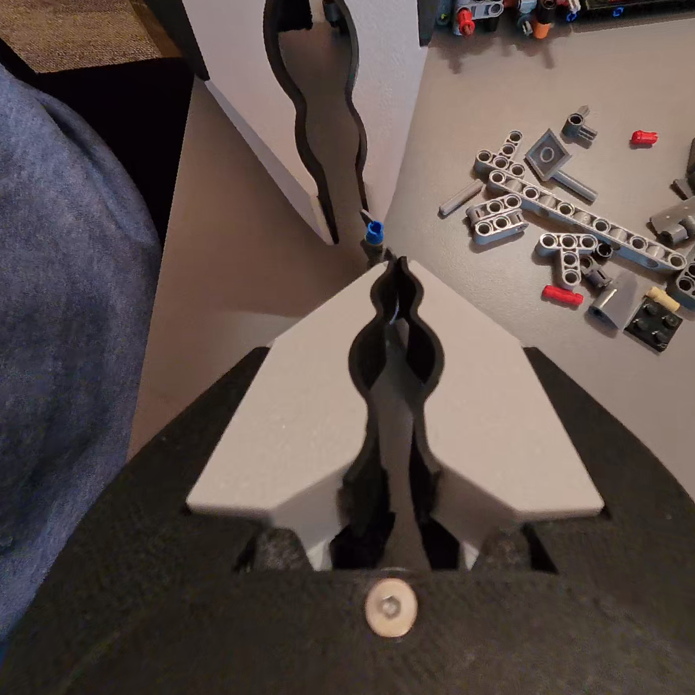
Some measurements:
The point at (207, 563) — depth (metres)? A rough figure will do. 0.06 m
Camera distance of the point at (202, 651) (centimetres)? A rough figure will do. 5 cm
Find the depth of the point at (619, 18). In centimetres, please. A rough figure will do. 20 cm
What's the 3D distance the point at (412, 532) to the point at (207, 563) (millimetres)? 113 mm
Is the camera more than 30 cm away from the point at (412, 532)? no
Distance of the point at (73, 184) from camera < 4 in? no
